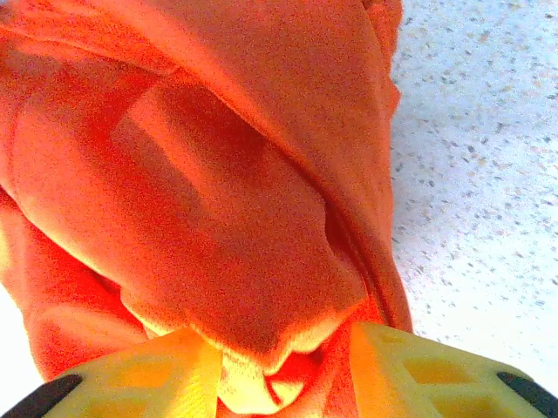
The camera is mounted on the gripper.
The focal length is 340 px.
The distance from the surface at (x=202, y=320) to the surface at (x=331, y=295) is 3.4 centimeters.
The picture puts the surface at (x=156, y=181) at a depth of 9.5 centimeters.
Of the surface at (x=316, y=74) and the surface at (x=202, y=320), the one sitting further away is the surface at (x=316, y=74).
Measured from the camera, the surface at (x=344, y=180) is 10.3 centimeters away.
